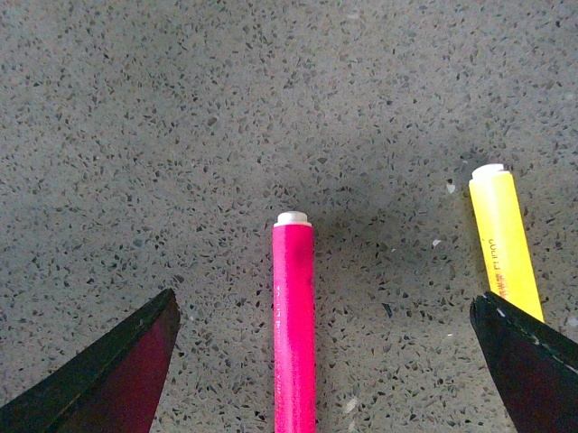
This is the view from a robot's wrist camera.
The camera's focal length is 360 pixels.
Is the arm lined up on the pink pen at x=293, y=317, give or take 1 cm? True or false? False
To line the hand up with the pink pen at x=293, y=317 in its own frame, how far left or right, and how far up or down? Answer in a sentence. The sideways and vertical offset from the gripper's axis to the pink pen at x=293, y=317 is 0.6 cm to the left and 2.6 cm down.
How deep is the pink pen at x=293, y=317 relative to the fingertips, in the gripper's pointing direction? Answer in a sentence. The gripper's remaining advance to be level with the pink pen at x=293, y=317 is 1.9 cm.
